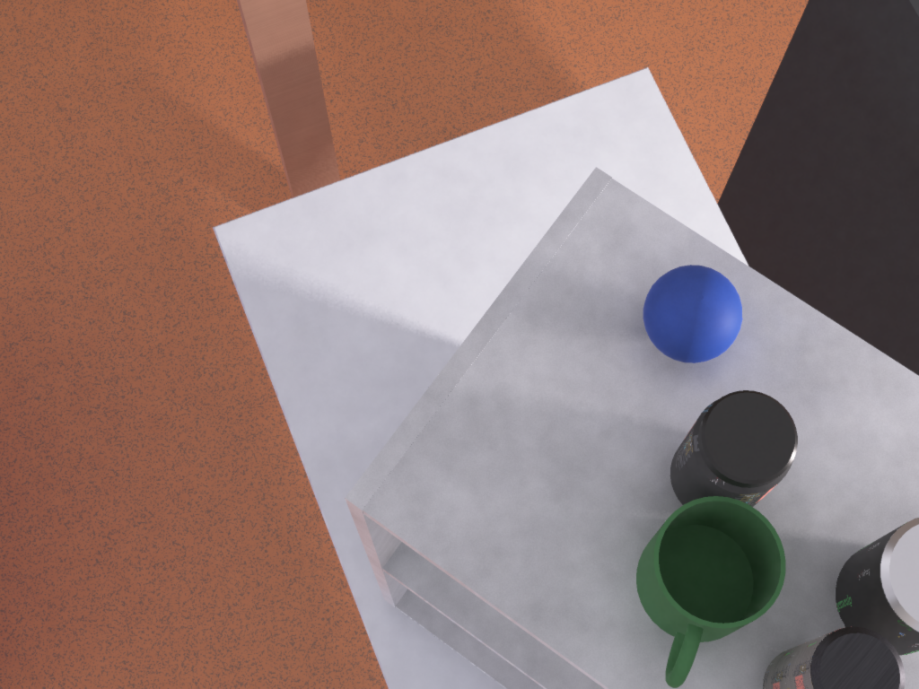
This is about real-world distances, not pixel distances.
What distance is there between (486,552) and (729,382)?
208mm

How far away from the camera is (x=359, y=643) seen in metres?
2.257

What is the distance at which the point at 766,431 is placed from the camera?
2.697ft

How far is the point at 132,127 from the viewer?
254.8 centimetres

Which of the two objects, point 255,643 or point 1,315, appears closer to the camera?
point 255,643

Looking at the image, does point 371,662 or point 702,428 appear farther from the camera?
point 371,662

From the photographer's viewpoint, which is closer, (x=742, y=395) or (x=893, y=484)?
(x=742, y=395)

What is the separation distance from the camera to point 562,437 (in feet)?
3.087

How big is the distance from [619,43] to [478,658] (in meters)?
1.527

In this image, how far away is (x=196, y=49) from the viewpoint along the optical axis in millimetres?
2599

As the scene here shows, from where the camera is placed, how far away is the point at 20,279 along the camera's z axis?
245.4cm

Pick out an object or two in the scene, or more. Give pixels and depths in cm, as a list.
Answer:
- mug (709, 575): 90.8 cm

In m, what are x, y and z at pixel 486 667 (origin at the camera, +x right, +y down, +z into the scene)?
(0.028, 0.334, 1.405)

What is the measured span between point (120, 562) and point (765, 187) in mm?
1223

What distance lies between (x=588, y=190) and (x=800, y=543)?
0.293 meters

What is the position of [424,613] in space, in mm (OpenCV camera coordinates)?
(-37, 281, 1422)

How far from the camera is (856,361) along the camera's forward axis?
3.144 ft

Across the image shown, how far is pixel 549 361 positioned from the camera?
0.958m
